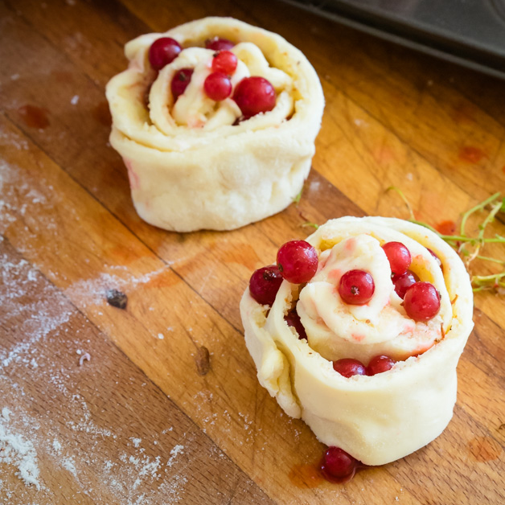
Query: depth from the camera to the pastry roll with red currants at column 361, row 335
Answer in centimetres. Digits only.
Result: 28.2
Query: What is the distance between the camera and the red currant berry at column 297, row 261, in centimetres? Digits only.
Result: 29.0
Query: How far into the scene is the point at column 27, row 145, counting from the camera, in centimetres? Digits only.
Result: 35.6
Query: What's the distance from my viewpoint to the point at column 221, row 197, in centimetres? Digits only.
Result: 33.3
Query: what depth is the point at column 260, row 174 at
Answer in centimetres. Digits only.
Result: 33.2
